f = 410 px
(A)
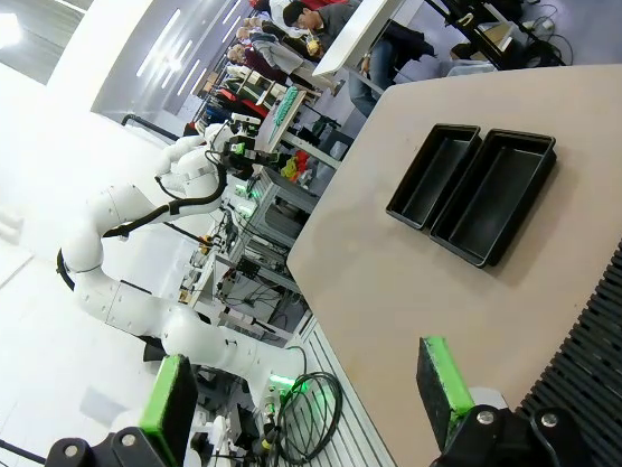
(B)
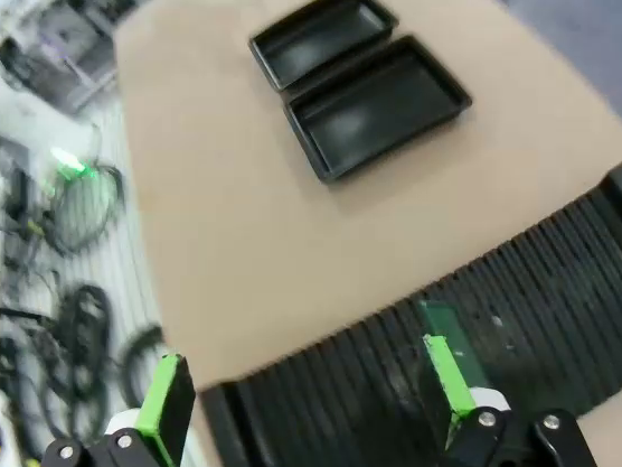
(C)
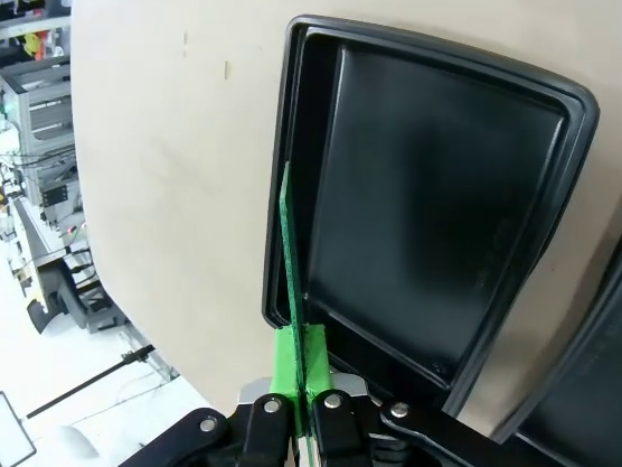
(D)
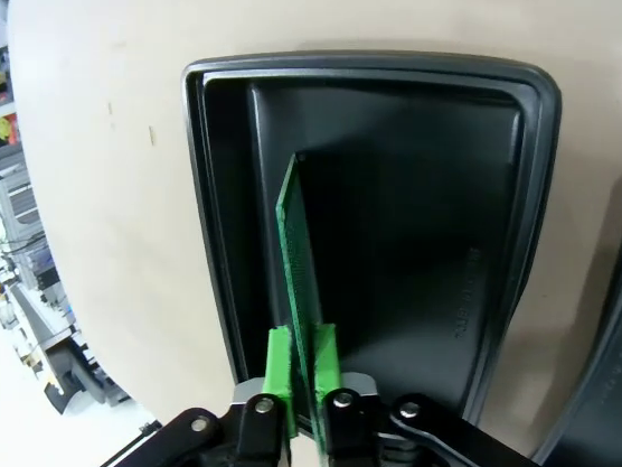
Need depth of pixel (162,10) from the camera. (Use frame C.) 0.28 m
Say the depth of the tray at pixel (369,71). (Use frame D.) 0.11 m
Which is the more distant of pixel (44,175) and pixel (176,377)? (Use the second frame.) Pixel (44,175)
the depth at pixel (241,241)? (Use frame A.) 2.71 m
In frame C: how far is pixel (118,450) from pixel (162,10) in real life 0.67 m
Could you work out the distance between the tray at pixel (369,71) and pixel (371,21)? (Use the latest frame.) 0.04 m
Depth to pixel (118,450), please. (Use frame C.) 0.58 m
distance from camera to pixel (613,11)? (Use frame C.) 0.10 m
